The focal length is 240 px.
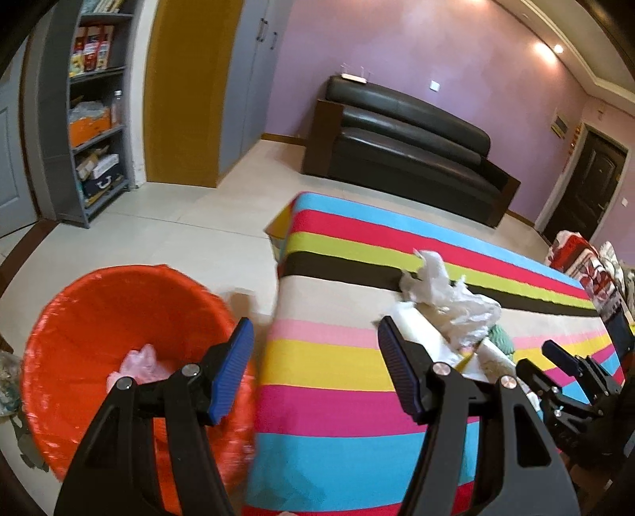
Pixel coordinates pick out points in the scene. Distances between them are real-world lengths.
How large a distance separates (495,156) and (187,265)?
3.025 m

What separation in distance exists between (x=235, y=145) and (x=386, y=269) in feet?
4.552

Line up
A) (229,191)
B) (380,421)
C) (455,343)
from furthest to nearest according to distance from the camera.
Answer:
1. (229,191)
2. (455,343)
3. (380,421)

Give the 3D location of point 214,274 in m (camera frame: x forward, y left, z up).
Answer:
(0.808, 0.362, -0.044)

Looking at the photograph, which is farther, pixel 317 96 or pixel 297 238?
pixel 317 96

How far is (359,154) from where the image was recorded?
4.920 feet

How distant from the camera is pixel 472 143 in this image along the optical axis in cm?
182.7

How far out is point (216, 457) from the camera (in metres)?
0.121

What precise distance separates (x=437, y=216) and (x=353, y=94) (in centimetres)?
119.9

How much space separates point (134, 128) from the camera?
0.889m

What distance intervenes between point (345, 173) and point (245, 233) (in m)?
0.907

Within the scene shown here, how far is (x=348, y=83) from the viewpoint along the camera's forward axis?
1641 mm

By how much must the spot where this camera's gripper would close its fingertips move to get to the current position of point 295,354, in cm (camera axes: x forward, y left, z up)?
(7.2, 1.8, -4.6)

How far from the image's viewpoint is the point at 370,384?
7.62 inches

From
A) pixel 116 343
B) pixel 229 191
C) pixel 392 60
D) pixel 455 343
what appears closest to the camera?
pixel 455 343

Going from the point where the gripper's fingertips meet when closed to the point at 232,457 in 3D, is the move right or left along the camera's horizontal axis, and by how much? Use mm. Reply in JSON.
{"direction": "left", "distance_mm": 60}

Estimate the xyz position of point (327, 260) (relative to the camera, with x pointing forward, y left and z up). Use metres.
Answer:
(0.303, -0.012, 0.001)

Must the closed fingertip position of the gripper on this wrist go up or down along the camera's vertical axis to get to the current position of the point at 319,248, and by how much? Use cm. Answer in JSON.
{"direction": "up", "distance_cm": 5.1}

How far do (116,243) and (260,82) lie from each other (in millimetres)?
1433

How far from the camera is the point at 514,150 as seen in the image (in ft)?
6.395

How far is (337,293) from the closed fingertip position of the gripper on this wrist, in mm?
137

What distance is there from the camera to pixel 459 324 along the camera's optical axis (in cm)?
20.4

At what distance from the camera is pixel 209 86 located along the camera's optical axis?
0.870 m

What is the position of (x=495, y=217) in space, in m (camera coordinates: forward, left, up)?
(1.727, -1.583, 0.389)

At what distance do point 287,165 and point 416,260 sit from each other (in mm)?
1563

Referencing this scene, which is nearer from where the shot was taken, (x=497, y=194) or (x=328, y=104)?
(x=328, y=104)

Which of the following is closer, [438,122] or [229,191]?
[229,191]
